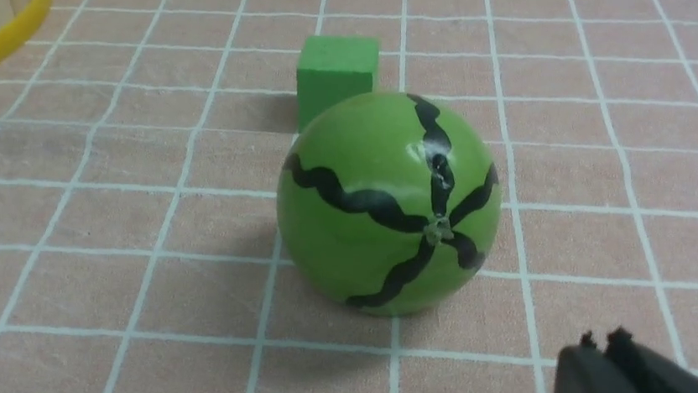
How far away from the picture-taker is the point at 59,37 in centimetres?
44.2

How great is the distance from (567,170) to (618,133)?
4.0cm

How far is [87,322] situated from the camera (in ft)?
0.930

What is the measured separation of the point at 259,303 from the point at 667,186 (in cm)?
18.6

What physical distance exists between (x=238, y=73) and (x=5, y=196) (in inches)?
5.46

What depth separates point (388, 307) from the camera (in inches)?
10.27

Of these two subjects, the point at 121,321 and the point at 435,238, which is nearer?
the point at 435,238

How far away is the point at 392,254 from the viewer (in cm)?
24.0

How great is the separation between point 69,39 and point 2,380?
0.240 metres

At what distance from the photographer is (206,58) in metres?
0.425

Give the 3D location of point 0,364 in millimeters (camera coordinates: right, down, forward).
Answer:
(-127, 61, 269)

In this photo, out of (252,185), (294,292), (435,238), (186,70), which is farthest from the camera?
(186,70)

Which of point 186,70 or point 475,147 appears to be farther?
point 186,70

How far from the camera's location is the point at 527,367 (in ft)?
0.885

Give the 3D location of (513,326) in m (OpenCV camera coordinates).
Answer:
(0.060, 0.048, 0.284)

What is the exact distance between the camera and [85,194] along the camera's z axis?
0.339 metres

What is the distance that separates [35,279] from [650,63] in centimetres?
32.6

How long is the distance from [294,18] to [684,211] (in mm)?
242

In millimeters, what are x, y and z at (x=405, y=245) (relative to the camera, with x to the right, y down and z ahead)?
(18, 15, 238)

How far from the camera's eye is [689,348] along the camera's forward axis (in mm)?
277

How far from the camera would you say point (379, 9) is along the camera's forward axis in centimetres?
46.3

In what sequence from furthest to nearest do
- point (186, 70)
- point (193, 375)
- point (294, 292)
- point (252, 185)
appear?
point (186, 70), point (252, 185), point (294, 292), point (193, 375)

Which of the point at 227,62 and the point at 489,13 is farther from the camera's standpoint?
the point at 489,13
